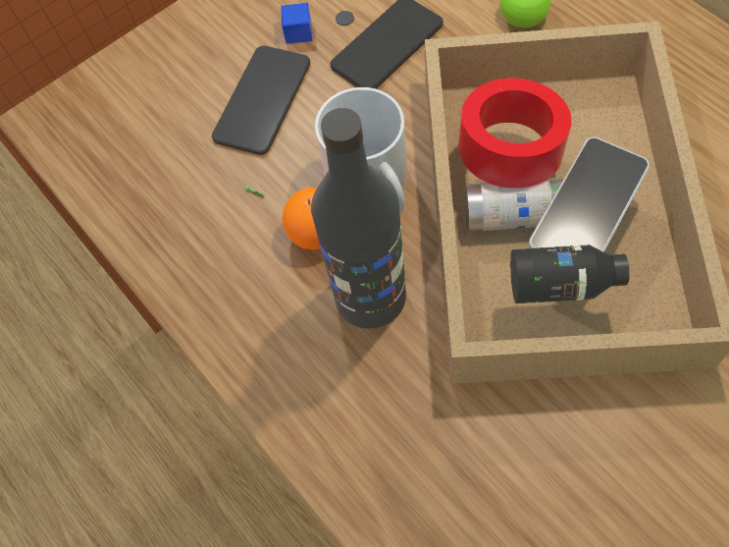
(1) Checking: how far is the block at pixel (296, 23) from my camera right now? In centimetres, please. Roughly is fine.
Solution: 101cm.
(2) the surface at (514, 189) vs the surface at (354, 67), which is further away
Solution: The surface at (354, 67).
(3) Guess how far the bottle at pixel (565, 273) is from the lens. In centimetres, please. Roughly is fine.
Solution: 76cm.
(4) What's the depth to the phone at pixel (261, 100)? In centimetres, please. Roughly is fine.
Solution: 99cm.
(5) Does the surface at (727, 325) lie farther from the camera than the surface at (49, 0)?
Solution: No.
